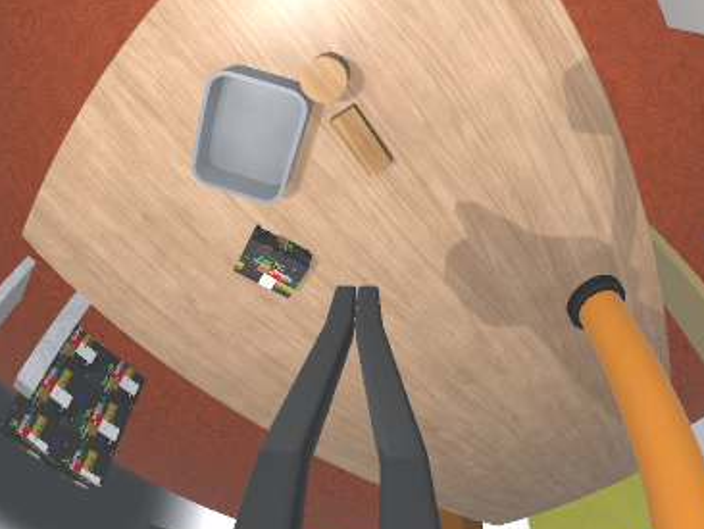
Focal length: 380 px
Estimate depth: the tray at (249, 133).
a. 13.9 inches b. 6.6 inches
a. 13.9 inches
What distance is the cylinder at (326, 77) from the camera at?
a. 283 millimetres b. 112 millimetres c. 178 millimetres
a. 283 millimetres
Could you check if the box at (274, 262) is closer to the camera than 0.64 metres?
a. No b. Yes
b. Yes
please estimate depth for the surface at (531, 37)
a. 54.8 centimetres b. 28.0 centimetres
b. 28.0 centimetres
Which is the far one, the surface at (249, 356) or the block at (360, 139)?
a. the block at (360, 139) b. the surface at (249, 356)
b. the surface at (249, 356)
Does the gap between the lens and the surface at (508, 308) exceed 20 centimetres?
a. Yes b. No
a. Yes
